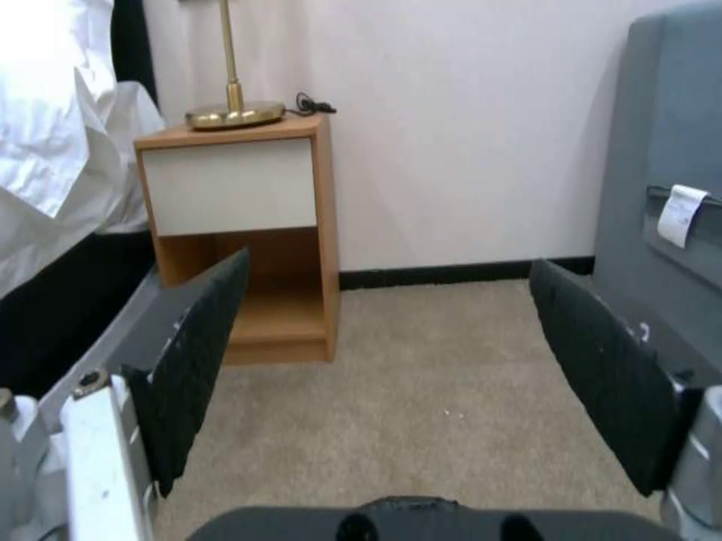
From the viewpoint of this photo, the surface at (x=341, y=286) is 121.5 cm away.
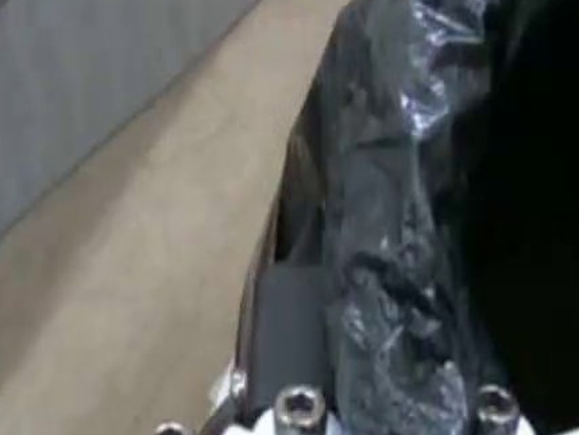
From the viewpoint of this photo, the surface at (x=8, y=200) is 62.5 cm away.
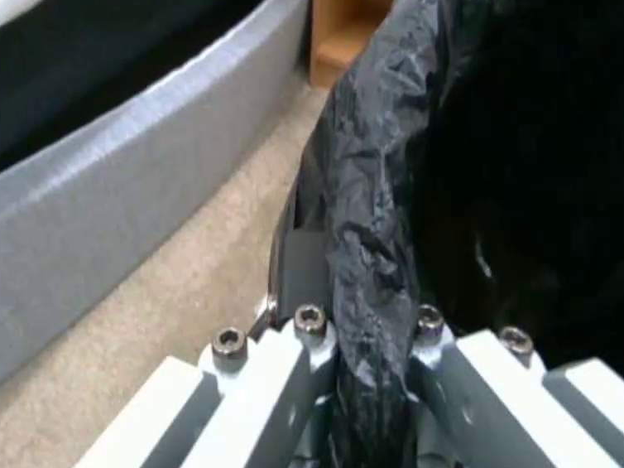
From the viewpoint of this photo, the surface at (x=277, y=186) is 73.8 cm away.
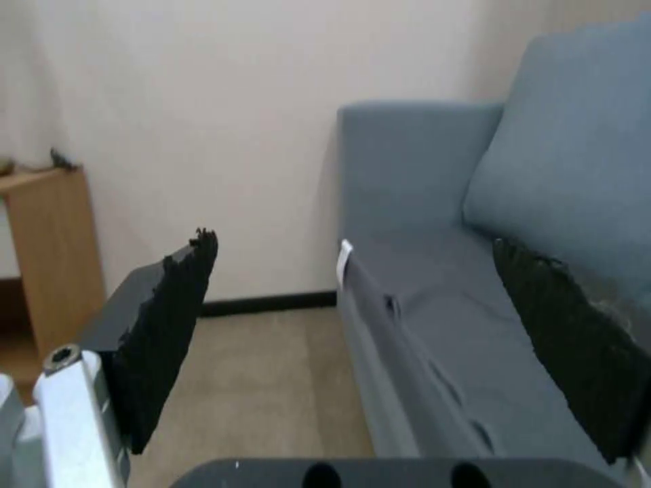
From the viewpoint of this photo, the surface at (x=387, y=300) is 61.1 cm away.
